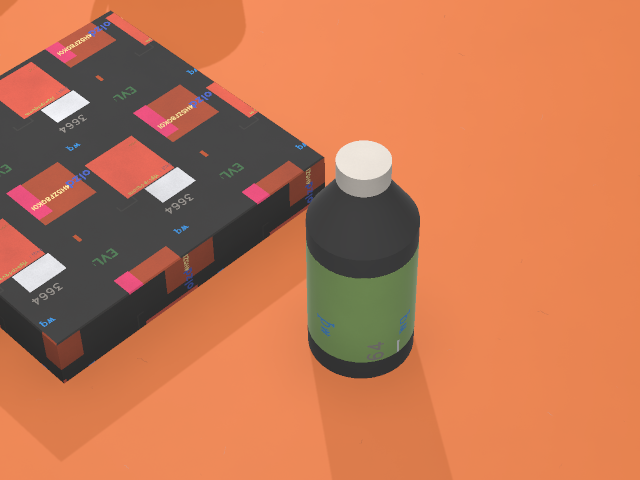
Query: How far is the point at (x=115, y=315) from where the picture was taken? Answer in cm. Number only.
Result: 94.0
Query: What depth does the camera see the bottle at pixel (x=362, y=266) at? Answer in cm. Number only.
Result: 87.0
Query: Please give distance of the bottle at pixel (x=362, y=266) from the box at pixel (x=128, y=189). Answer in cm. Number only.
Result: 19.5
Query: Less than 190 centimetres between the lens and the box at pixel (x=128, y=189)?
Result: Yep
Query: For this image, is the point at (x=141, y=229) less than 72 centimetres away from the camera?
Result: Nope
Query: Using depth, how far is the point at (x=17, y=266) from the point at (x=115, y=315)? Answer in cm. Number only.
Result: 6.7
